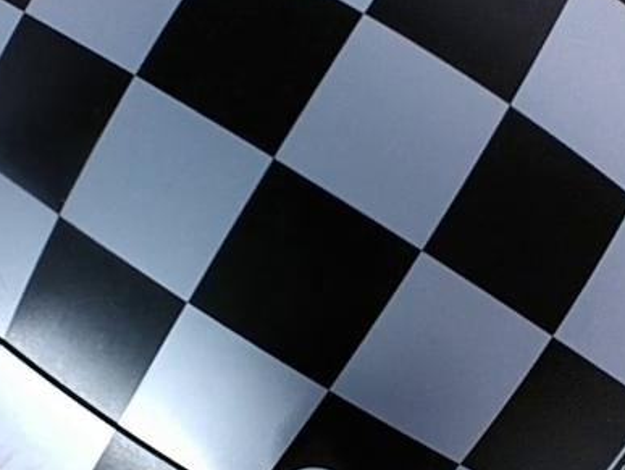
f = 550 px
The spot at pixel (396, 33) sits 95 millimetres from the camera.
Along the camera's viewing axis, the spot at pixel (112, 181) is 100 millimetres out.
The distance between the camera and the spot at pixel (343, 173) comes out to 98 millimetres.
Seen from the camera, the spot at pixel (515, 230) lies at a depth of 97 millimetres.
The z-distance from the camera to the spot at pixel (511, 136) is 95 millimetres.
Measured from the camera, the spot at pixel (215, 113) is 98 millimetres away.
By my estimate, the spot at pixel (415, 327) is 99 millimetres from the camera.
